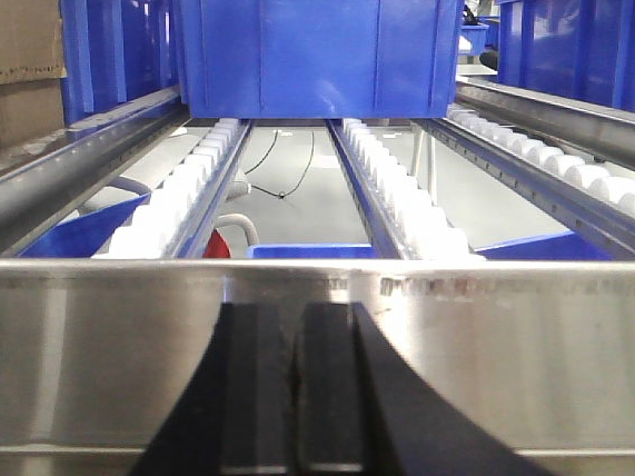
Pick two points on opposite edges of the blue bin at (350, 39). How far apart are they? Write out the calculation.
Actual span: about 33.3 cm
Edge pixels: (177, 41), (455, 39)
Span in pixels = sqrt((455 - 177)^2 + (41 - 39)^2) = 278 px
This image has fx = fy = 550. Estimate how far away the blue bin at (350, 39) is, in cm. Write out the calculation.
Distance from the camera = focal length * actual span / span in pixels = 550 * 33.3 / 278 = 65.9 cm
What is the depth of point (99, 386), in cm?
18.4
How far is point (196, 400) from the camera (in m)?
0.08
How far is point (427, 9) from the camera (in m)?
0.63
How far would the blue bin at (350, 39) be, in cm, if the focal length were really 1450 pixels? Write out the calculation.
Distance from the camera = focal length * actual span / span in pixels = 1450 * 33.3 / 278 = 173.7 cm
